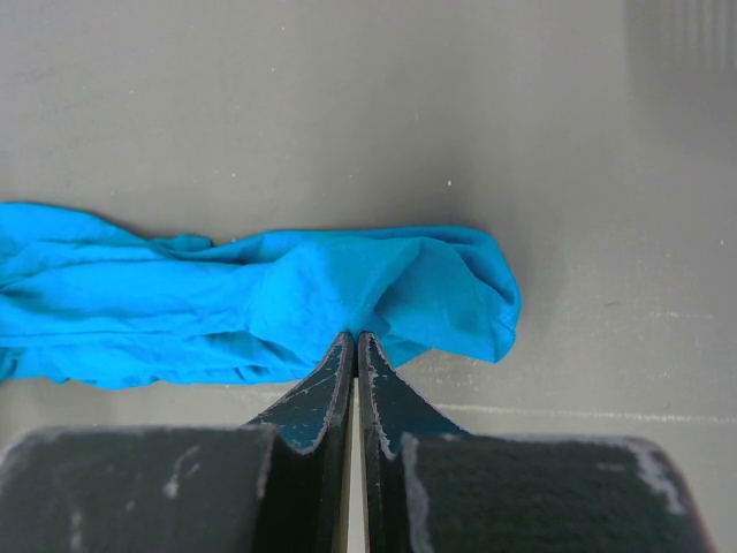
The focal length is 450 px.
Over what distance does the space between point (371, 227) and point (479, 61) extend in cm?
12.1

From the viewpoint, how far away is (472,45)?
0.884 ft

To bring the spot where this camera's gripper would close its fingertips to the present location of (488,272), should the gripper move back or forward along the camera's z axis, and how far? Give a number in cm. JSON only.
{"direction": "forward", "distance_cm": 9.0}

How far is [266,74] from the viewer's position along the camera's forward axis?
0.32m

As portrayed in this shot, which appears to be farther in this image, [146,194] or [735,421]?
[146,194]

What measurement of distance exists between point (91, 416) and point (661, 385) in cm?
46.7

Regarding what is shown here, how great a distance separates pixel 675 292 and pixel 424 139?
169 mm

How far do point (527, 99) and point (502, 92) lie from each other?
0.01 meters

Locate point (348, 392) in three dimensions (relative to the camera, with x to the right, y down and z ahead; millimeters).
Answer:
(-4, 24, 95)

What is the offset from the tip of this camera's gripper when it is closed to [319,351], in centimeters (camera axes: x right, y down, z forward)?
(-2.4, 2.0, 10.5)

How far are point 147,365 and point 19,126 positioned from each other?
28.0 centimetres

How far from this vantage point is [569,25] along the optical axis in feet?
0.82

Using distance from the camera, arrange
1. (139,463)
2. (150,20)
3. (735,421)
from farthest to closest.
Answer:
(150,20), (735,421), (139,463)

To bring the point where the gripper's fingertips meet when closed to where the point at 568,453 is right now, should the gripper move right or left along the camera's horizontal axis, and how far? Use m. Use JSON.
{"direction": "right", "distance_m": 0.018}

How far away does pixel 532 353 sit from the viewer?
10.83 inches

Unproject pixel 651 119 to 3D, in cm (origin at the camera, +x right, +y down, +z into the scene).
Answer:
(15.3, -8.7, 24.1)

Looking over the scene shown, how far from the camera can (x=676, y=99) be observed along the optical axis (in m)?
0.24

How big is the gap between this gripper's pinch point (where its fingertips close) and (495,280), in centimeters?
11.6

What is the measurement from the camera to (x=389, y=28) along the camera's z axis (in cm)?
28.6

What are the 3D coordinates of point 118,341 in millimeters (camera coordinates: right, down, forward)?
(-187, 46, 334)

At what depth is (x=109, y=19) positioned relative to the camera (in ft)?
1.21

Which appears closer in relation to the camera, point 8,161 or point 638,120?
point 638,120

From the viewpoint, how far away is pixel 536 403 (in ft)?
0.91

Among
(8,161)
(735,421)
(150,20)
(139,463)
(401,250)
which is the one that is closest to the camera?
(139,463)

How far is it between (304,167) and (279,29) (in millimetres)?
99

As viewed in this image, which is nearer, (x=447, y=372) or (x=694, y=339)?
(x=694, y=339)

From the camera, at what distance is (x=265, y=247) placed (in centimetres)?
32.1
